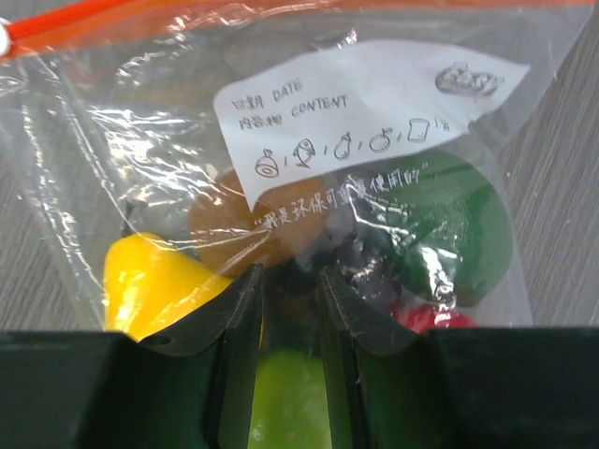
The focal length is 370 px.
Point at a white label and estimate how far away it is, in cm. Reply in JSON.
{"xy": [328, 111], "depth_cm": 16.0}
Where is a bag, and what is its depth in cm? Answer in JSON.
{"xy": [175, 93], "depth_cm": 19.2}
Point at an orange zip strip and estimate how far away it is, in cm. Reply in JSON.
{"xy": [86, 23], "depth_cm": 15.2}
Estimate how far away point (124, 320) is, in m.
0.151
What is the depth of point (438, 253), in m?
0.178
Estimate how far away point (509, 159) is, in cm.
24.8
